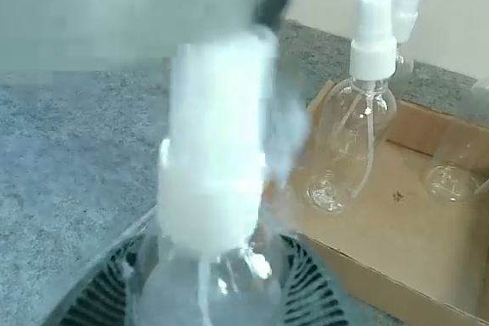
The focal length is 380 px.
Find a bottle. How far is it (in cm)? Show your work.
Position in the image: (358, 110)
Edges: (331, 90), (396, 110)
Apparent size = sqrt((396 - 331)^2 + (110 - 90)^2) = 68 px
Real size: about 3.8 cm
Distance from the camera = focal length * real size / apparent size = 380 * 3.8 / 68 = 21.2 cm
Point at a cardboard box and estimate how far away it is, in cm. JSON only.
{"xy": [408, 252], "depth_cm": 25.1}
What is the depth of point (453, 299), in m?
0.230
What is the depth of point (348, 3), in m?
0.422
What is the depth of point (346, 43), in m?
0.435
